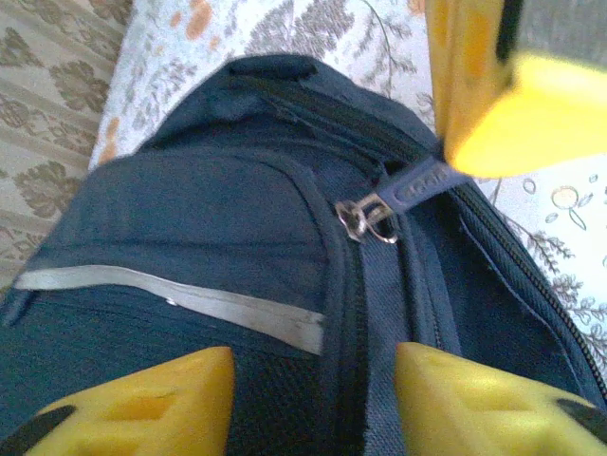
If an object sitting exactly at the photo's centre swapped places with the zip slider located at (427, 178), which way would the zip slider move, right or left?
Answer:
Left
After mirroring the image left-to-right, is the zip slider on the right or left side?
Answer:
Left
